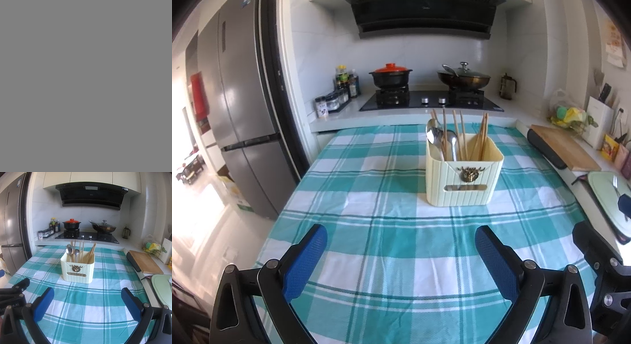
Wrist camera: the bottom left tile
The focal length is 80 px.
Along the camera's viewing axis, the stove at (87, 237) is 976 mm out.
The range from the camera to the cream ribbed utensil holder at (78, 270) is 372 mm.
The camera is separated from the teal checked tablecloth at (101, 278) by 451 mm.
